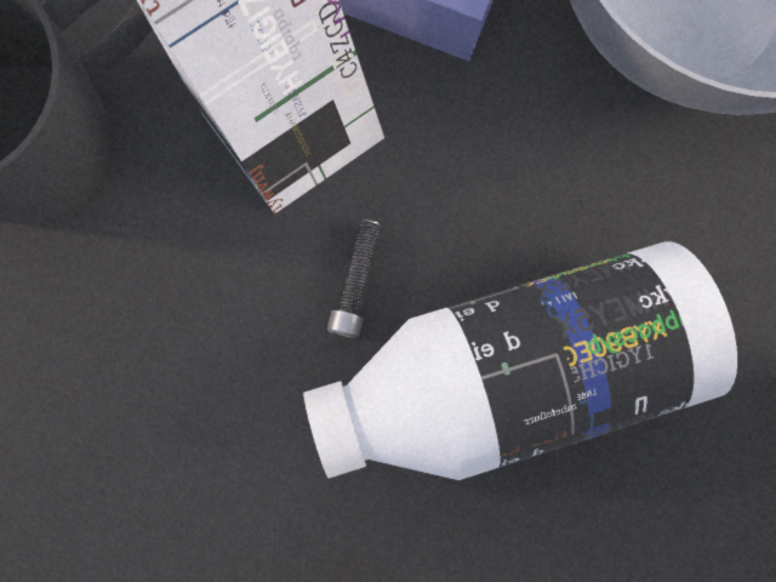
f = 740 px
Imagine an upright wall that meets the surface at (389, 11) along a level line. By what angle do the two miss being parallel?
0 degrees.
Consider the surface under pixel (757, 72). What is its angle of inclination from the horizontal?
43 degrees.
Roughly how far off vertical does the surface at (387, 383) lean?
50 degrees.
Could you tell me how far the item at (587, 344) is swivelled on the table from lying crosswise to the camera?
17 degrees.
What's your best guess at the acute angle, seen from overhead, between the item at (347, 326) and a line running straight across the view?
76 degrees.
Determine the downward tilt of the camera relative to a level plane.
82 degrees.
